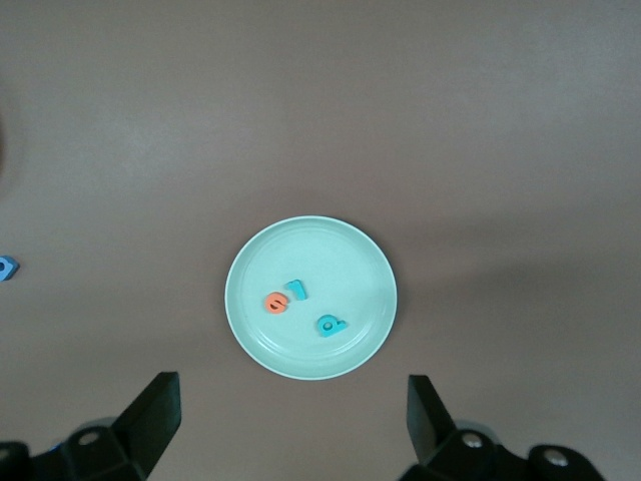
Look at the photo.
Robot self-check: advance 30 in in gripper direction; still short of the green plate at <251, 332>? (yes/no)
No

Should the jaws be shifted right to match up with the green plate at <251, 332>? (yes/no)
No

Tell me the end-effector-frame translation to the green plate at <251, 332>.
Left 2.9 in, down 3.4 in, forward 11.9 in

